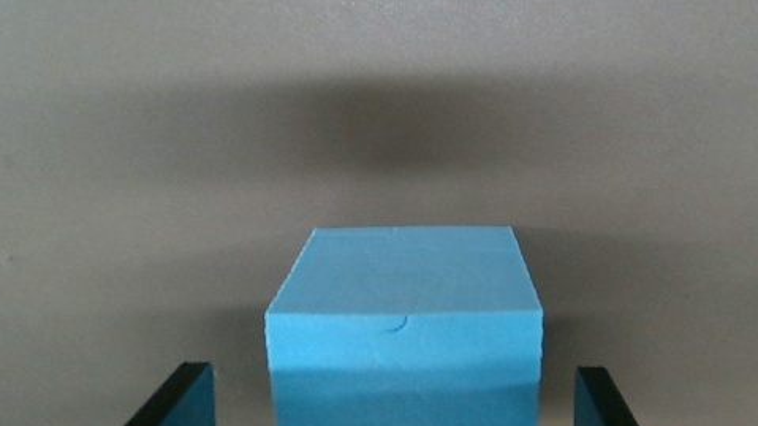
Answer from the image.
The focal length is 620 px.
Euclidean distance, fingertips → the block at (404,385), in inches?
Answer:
Around 1.1 inches.
